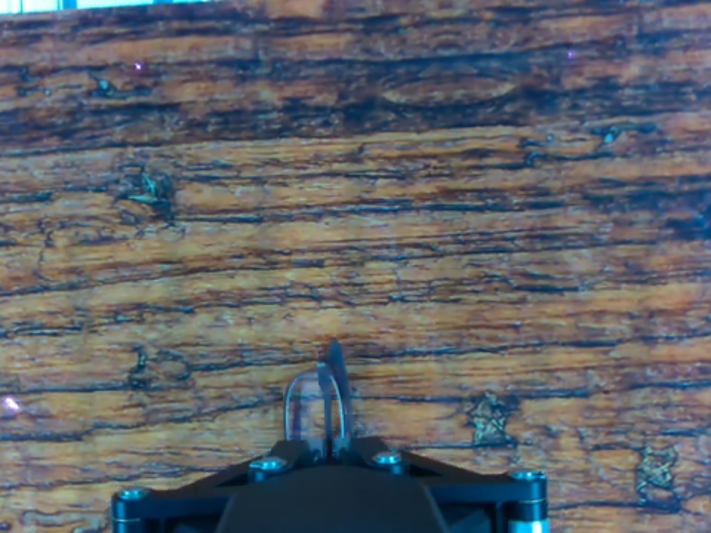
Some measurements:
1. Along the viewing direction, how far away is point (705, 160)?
11.2 in
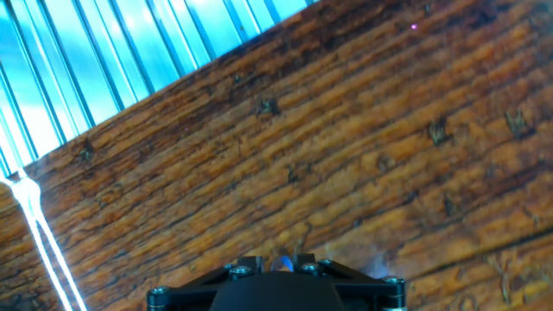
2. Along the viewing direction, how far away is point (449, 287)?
15.5 in
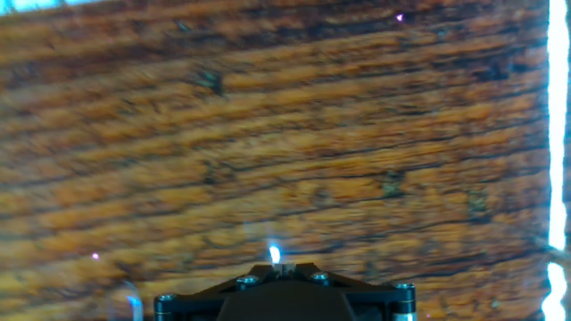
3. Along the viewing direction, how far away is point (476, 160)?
13.5 in
